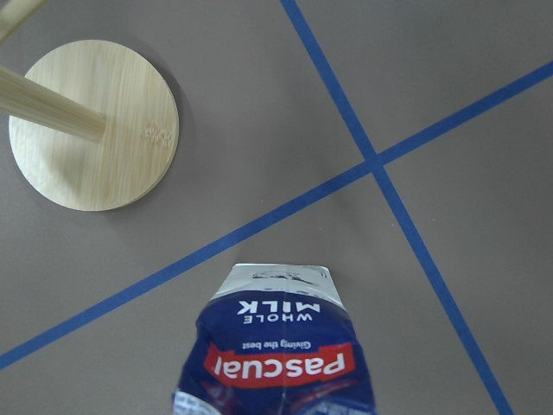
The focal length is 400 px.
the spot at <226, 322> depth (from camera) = 16.8 cm
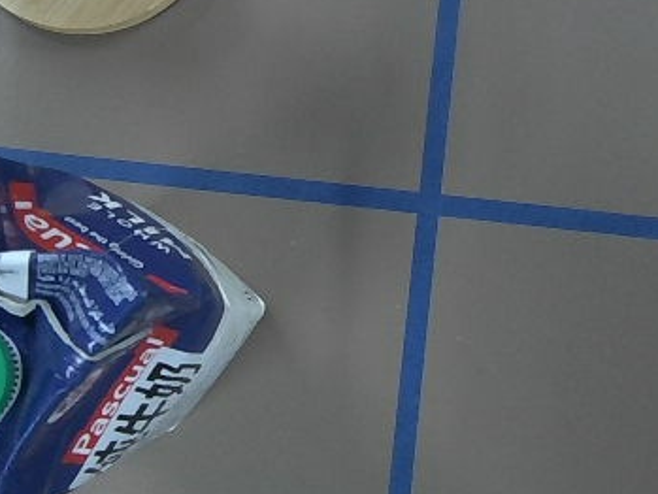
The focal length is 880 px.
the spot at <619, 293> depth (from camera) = 39.7 cm
